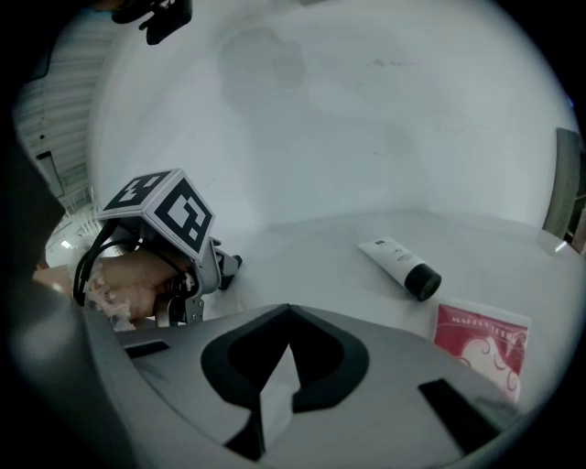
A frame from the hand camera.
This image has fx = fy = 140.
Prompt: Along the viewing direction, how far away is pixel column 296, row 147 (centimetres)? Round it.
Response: 26

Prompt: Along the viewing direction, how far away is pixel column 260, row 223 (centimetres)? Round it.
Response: 38

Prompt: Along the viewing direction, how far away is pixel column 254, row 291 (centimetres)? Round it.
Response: 19

